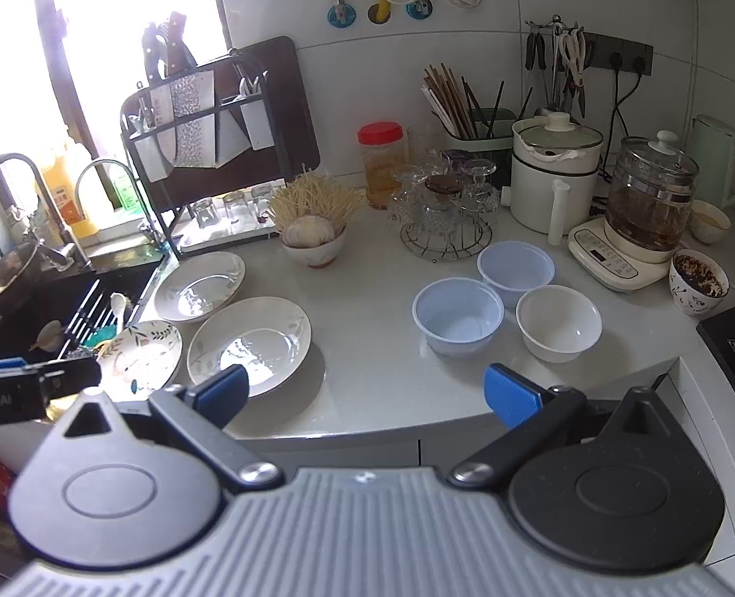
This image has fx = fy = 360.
Comparing the spot at (102, 138) and the spot at (260, 397), the smaller distance from the camera belongs to the spot at (260, 397).
Measured in 3D, the distance from the spot at (102, 138) to the spot at (424, 442) is 43.8 inches.
The z-distance from the camera to the spot at (172, 340) is 21.0 inches.
In this image, the depth of the spot at (424, 442) is roughly 16.5 inches.
The segment joining the spot at (391, 302) and the spot at (172, 340) has a length of 14.3 inches.
In the depth comparison of the spot at (391, 302) and the spot at (449, 377), the closer one is the spot at (449, 377).
The distance from the camera to the spot at (639, 270) is 18.8 inches.
